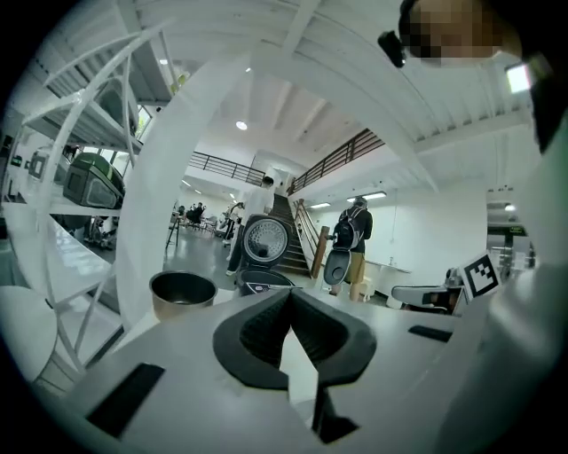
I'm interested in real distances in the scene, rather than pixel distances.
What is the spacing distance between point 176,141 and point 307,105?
5216mm

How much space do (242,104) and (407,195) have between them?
6337mm

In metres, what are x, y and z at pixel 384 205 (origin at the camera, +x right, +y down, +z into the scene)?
(2.468, -0.501, 2.935)

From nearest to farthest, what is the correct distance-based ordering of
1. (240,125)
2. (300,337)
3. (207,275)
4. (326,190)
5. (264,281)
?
1. (300,337)
2. (264,281)
3. (207,275)
4. (326,190)
5. (240,125)

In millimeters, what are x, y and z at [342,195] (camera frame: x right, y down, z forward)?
(1775, -957, 4094)

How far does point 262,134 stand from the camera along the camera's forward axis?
553.0 cm

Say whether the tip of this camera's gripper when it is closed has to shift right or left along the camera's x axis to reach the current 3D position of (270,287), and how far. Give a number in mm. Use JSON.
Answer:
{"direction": "left", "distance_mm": 64}

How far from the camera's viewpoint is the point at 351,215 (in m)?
1.50

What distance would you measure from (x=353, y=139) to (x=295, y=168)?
151.66 inches

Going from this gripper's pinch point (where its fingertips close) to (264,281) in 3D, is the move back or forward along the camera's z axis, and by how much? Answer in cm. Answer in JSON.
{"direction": "forward", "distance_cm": 53.0}

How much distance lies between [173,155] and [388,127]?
205.2 cm

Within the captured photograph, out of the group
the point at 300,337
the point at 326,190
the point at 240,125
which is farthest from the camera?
the point at 240,125

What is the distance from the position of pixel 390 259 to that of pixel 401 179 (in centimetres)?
175.4

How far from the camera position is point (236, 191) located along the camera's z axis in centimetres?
580.8

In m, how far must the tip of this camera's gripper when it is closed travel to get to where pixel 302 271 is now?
3.20

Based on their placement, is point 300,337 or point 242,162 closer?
point 300,337

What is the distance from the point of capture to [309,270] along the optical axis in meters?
3.16

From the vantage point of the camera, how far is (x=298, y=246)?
3.79 meters

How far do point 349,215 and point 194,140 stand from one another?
165.8cm

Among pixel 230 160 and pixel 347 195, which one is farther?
pixel 230 160

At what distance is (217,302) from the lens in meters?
0.54

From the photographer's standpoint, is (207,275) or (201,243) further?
(201,243)

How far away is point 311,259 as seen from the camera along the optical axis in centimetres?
334.3

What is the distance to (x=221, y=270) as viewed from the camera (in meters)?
2.19

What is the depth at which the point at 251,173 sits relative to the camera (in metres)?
5.93

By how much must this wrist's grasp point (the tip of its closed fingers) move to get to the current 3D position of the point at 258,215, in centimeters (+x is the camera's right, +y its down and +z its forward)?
(-15.0, -10.3, 54.5)

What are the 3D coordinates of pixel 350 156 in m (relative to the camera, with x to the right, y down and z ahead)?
(1.572, -1.719, 2.954)
